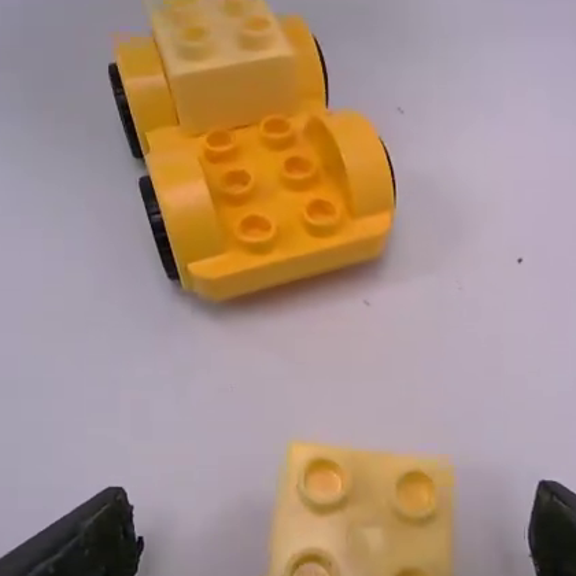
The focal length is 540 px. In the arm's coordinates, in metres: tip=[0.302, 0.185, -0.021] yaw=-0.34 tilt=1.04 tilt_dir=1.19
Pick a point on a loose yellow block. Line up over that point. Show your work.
Loose yellow block: at (362, 536)
Spot straight below the gripper: (333, 514)
Error right in the picture ≈ 0.006 m
Error up in the picture ≈ -0.004 m
Picture right, in the arm's axes = (cos(yaw), sin(yaw)) = (cos(-0.34), sin(-0.34)) = (0.943, -0.333)
Picture up, in the arm's axes = (-sin(yaw), cos(yaw)) = (0.333, 0.943)
Move = error right × picture right + error up × picture up = 0.006 × (0.943, -0.333) + (-0.004) × (0.333, 0.943) = (0.004, -0.006) m
Goal = tip + move = (0.302, 0.185) + (0.004, -0.006) = (0.306, 0.179) m
Distance to move = √(0.004² + (-0.006)²) = 0.007 m
Lined up before moving (within 0.02 m)? 0.007 < 0.02, so yes
